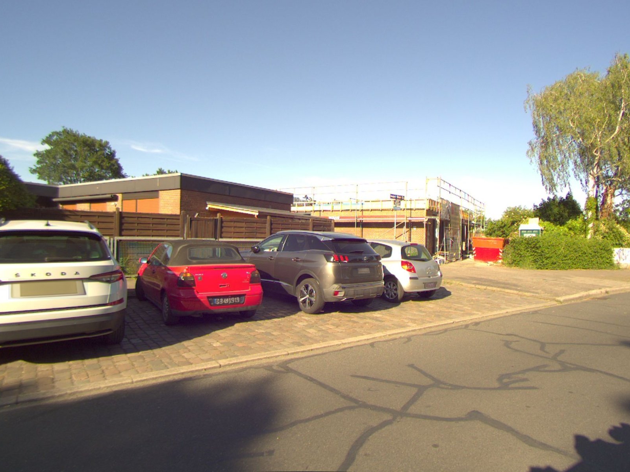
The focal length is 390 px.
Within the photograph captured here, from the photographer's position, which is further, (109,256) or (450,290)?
(450,290)

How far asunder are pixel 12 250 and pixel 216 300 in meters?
2.86

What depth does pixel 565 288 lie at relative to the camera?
12121mm

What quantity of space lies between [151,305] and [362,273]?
169 inches

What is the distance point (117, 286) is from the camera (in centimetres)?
477

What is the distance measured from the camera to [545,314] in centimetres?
818

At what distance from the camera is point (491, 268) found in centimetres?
1731

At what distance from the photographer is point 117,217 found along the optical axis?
11.0 m

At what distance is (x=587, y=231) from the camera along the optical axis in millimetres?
21854

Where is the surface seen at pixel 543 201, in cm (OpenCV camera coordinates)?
(1986, -290, 3410)

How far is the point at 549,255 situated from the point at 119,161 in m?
67.6

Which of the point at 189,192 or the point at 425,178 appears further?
the point at 425,178

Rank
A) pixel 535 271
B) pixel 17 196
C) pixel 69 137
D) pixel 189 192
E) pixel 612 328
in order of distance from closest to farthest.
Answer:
pixel 612 328 < pixel 17 196 < pixel 189 192 < pixel 535 271 < pixel 69 137

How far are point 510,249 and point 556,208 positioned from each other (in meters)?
17.2

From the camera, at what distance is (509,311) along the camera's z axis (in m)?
8.56

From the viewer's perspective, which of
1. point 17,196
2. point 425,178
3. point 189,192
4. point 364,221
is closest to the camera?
point 17,196

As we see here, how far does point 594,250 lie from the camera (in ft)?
67.5

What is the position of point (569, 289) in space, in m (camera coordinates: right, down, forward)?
(7.62, 1.55, 11.76)

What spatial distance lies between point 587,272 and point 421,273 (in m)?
11.5

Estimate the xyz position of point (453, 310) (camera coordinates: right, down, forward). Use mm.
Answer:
(2971, 1554, 8411)

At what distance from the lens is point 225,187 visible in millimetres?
16779

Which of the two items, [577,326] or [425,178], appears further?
[425,178]

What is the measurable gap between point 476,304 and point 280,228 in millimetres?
7362
